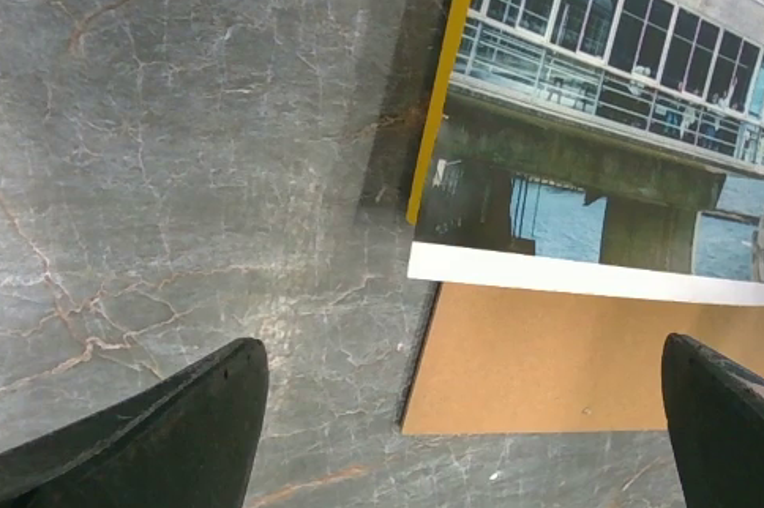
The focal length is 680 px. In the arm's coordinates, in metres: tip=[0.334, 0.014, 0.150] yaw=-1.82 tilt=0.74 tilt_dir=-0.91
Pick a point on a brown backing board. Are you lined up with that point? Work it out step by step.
Brown backing board: at (540, 358)
Going straight down, the gripper lands at: (285, 215)
Gap right in the picture ≈ 0.126 m
Gap up in the picture ≈ -0.093 m
Picture right, in the arm's axes = (cos(yaw), sin(yaw)) = (cos(-1.82), sin(-1.82)) = (-0.247, -0.969)
Picture up, in the arm's axes = (-sin(yaw), cos(yaw)) = (0.969, -0.247)
Move = gap right * picture right + gap up * picture up = 0.126 * (-0.247, -0.969) + (-0.093) * (0.969, -0.247) = (-0.121, -0.099) m
New position = tip + move = (0.334, 0.014) + (-0.121, -0.099) = (0.213, -0.085) m
Length of the move = sqrt((-0.121)^2 + (-0.099)^2) = 0.156 m
Lined up (within 0.02 m)? 0.156 >= 0.02, so no
